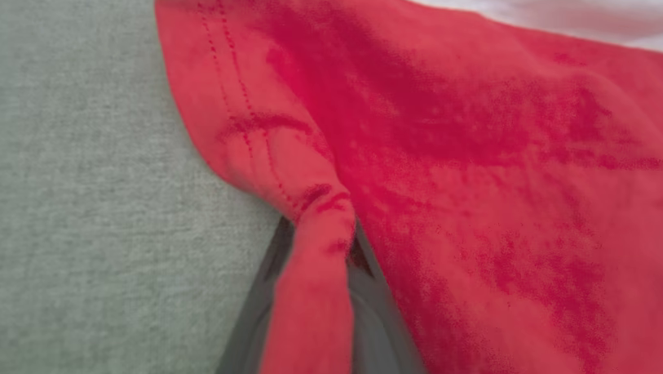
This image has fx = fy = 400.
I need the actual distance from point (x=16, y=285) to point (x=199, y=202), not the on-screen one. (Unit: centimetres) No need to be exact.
Approximately 4 centimeters.
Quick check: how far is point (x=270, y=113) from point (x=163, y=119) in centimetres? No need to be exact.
Approximately 3 centimeters.
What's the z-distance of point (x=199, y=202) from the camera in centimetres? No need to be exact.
Approximately 10 centimeters.
